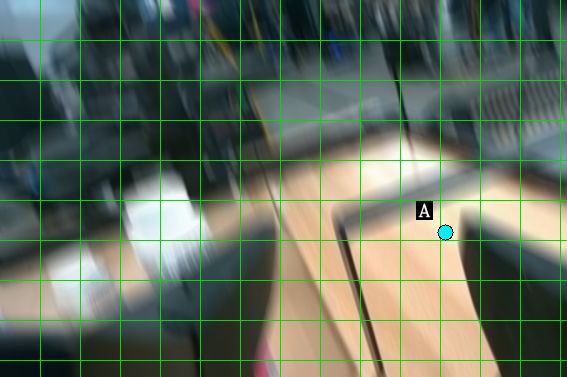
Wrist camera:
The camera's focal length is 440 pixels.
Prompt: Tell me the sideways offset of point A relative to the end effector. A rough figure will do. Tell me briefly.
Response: 9 centimeters to the right, roughly.

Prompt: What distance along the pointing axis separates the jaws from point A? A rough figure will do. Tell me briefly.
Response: Still 24 centimeters.

